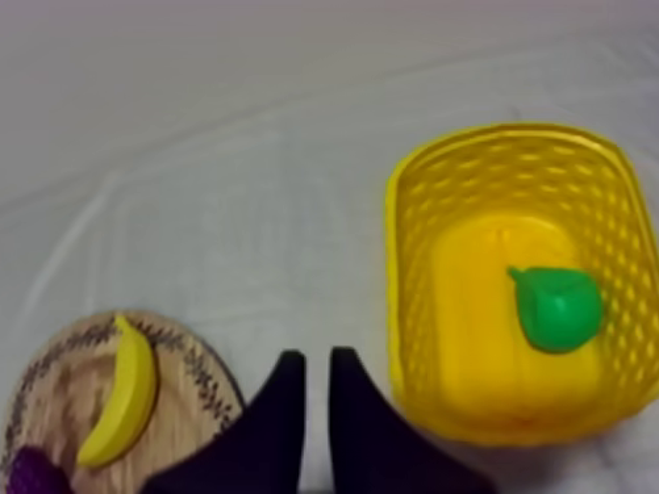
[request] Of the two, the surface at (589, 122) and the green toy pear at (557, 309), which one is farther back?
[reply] surface at (589, 122)
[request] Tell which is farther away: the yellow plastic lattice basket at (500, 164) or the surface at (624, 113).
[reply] surface at (624, 113)
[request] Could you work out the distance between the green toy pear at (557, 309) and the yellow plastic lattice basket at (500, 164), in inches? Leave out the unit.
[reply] 4.8
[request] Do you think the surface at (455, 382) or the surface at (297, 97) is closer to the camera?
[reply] surface at (455, 382)
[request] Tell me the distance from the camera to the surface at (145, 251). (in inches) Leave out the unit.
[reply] 20.2
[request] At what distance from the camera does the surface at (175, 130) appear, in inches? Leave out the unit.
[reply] 22.7
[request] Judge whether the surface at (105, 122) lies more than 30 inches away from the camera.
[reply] No
